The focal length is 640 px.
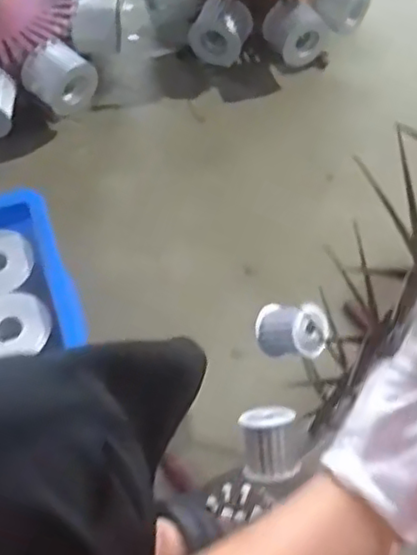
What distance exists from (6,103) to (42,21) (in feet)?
0.414

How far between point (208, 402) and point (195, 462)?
0.067 metres

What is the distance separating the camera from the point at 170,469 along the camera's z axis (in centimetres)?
69.5

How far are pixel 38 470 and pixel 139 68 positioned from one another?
2.750ft

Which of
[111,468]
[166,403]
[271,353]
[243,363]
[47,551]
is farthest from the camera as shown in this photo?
[243,363]

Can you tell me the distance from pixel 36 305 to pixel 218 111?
1.443ft

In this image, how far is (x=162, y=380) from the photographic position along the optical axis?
44.3 centimetres

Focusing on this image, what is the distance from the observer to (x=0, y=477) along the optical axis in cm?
26.2

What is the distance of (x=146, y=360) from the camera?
0.410 metres

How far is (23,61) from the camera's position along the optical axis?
814mm

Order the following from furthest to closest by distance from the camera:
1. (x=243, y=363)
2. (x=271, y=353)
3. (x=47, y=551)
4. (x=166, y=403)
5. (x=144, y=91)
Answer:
(x=144, y=91) > (x=243, y=363) > (x=271, y=353) > (x=166, y=403) > (x=47, y=551)

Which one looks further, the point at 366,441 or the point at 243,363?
the point at 243,363

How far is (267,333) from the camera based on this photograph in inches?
24.47

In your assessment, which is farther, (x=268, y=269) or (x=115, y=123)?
(x=115, y=123)

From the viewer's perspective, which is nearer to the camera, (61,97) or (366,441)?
(366,441)

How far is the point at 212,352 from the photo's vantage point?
30.14 inches

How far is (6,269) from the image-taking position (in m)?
0.685

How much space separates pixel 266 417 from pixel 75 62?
20.03 inches

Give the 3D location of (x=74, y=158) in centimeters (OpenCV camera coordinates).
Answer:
(-18.7, -16.7, 89.9)

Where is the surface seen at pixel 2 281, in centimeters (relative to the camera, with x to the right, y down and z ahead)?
(-21.3, 0.3, 67.9)

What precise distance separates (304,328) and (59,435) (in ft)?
1.128

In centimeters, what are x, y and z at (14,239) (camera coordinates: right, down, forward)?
(-20.7, -4.1, 69.8)

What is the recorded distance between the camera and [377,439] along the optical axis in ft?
1.088
